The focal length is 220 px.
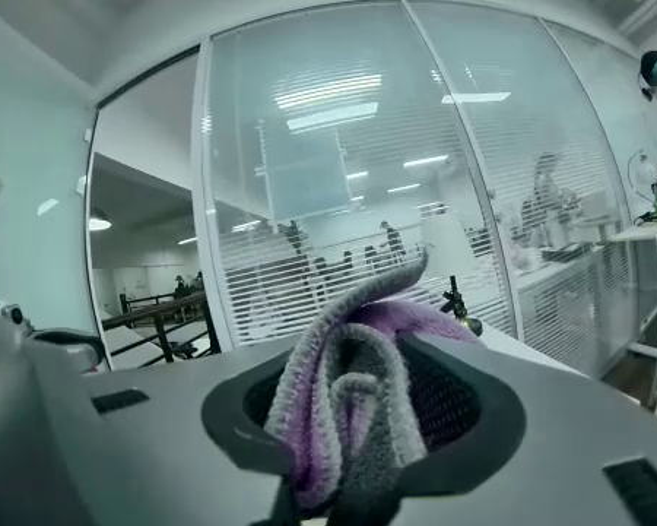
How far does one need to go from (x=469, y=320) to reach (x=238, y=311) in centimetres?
79.7

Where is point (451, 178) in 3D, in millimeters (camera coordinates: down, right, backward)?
(-306, 459, -698)

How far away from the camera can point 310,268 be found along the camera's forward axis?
0.793 meters

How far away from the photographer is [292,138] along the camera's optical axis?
0.766 metres

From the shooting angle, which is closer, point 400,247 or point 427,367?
point 427,367

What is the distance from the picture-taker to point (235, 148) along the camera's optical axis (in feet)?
2.614

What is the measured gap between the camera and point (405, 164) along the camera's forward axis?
28.31 inches

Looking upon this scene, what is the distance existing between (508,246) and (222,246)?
1103 millimetres

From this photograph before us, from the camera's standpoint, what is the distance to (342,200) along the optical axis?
76.2cm

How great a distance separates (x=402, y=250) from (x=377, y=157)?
358 mm

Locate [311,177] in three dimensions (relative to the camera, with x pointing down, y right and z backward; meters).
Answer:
(-0.311, -0.067, -0.770)

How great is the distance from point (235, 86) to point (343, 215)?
77.9cm

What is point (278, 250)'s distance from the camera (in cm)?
80.4

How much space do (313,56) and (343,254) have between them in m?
0.889

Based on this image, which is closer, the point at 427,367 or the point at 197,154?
the point at 427,367

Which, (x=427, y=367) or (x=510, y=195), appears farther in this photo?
(x=510, y=195)

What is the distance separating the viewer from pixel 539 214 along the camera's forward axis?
65.3cm

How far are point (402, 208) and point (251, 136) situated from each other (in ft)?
2.168

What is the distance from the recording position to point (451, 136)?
0.680m

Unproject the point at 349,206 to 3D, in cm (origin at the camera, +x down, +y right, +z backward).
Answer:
(-19.9, 7.3, -76.1)

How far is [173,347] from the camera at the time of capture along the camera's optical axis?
5.761 ft
